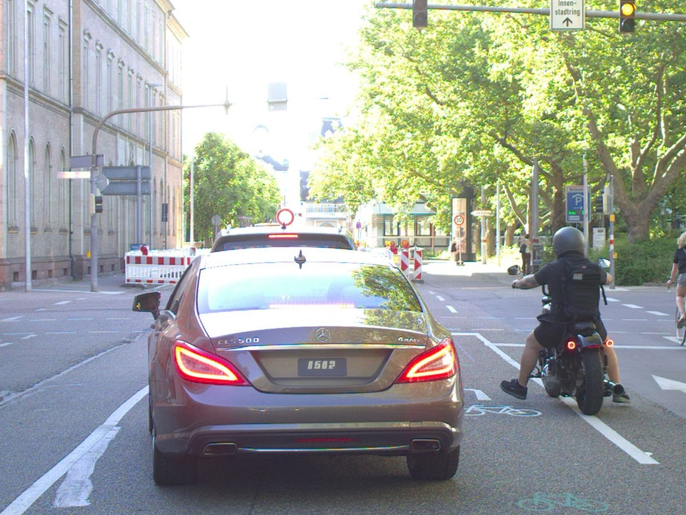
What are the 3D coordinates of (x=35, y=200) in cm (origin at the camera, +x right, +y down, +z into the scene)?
(-902, -166, 5111)

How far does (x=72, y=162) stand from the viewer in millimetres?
57526

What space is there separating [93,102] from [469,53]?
20519mm

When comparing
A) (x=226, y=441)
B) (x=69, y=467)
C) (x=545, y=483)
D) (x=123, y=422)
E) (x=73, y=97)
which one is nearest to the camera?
(x=226, y=441)

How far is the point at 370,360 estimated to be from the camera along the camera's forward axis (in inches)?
384

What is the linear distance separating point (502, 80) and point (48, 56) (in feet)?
71.6

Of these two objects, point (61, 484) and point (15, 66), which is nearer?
point (61, 484)

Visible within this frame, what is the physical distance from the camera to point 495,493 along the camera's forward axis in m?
10.4

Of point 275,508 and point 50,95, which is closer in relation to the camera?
point 275,508

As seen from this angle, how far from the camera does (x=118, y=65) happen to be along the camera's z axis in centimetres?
6705

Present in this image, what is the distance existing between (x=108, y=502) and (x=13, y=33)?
39.7 m

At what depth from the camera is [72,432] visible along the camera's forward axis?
45.5 feet

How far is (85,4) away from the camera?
60407mm

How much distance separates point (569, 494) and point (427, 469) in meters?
0.92

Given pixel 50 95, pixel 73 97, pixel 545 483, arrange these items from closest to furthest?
1. pixel 545 483
2. pixel 50 95
3. pixel 73 97

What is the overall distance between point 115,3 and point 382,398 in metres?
56.6

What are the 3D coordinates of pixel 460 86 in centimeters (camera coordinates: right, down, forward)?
(523, -751, 7737)

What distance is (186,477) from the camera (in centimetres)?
1037

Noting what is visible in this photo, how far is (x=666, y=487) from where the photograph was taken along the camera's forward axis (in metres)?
10.8

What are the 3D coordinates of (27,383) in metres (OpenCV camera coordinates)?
(-3.38, 1.34, 18.68)

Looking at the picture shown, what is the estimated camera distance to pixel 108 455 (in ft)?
40.3

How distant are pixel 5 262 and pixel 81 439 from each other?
35670 millimetres

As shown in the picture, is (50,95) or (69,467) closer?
(69,467)
